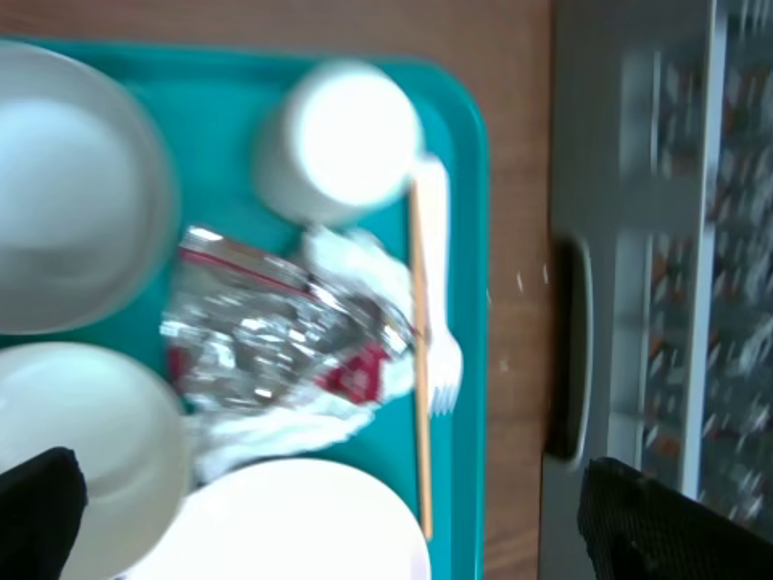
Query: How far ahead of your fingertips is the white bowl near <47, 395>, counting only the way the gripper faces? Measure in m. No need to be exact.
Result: 0.14 m
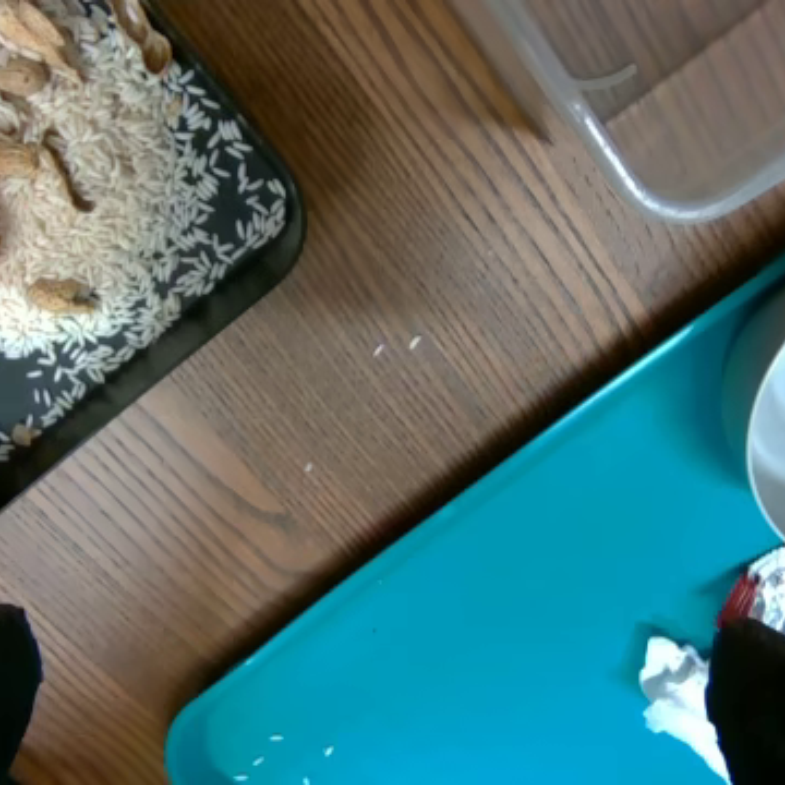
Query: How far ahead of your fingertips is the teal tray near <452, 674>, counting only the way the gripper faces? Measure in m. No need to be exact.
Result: 0.16 m
